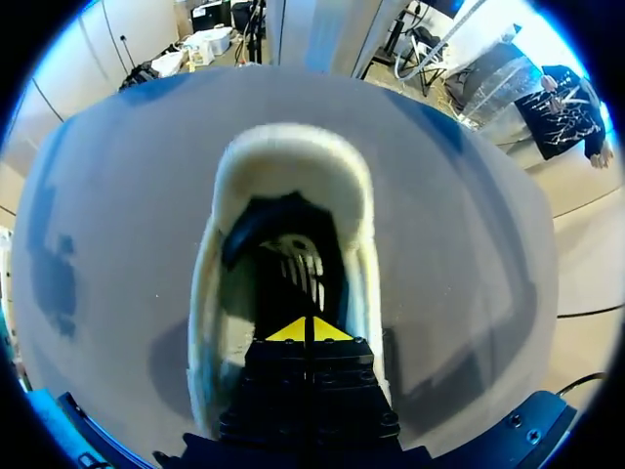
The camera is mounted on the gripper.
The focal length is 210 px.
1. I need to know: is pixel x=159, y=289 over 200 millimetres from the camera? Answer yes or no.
no
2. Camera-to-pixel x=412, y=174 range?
About 198 millimetres.
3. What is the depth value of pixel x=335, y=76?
Roughly 220 millimetres from the viewpoint.
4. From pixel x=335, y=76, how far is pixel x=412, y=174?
Straight line: 174 millimetres.
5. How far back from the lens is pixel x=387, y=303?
Somewhere near 163 millimetres.
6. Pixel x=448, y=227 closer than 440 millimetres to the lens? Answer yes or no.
yes
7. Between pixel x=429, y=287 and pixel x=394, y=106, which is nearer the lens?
I'd say pixel x=429, y=287.
